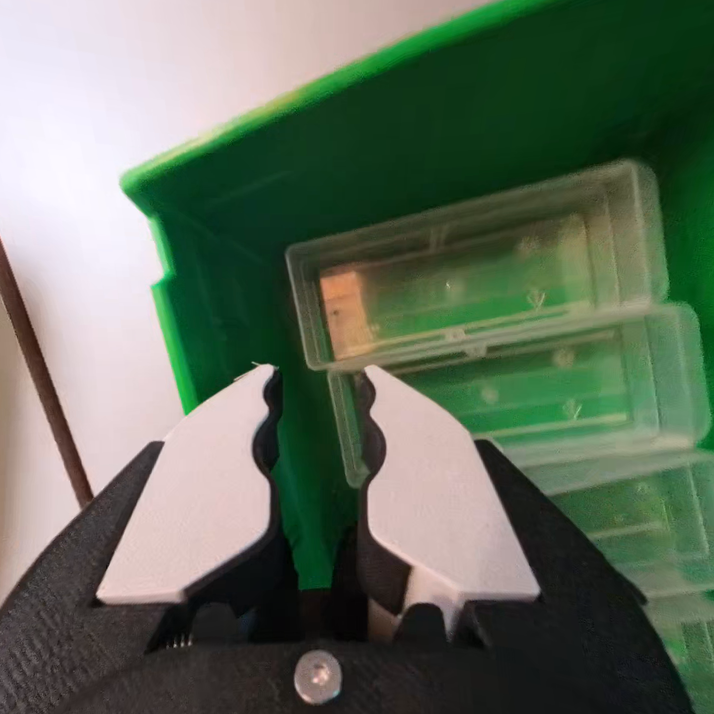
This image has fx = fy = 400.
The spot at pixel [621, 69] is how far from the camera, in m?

I'd estimate 0.150 metres.

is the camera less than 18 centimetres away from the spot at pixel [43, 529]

nope

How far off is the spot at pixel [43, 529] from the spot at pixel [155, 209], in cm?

23.8 centimetres

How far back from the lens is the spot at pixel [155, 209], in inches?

5.3 inches or so.

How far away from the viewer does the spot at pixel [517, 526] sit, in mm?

It's 73 millimetres away.

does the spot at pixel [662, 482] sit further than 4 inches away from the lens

yep

